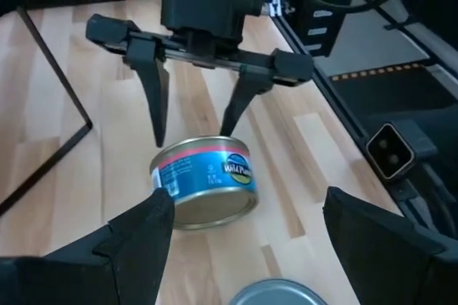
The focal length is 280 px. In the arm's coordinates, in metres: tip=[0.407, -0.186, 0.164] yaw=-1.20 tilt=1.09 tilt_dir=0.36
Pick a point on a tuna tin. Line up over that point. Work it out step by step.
Tuna tin: pixel (200, 168)
Spot straight below the gripper: (232, 299)
Gap right in the picture ~ -0.024 m
Gap up in the picture ~ 0.060 m
Picture right, in the arm's axes = (cos(yaw), sin(yaw)) = (cos(-1.20), sin(-1.20)) = (0.362, -0.932)
Picture up, in the arm's axes = (-sin(yaw), cos(yaw)) = (0.932, 0.362)
Move = gap right * picture right + gap up * picture up = -0.024 * (0.362, -0.932) + 0.060 * (0.932, 0.362) = (0.047, 0.044) m
New position = tip + move = (0.407, -0.186) + (0.047, 0.044) = (0.454, -0.142) m
Distance to move = sqrt(0.047**2 + 0.044**2) = 0.064 m
Lined up to begin with (within 0.02 m)? 0.064 >= 0.02, so no
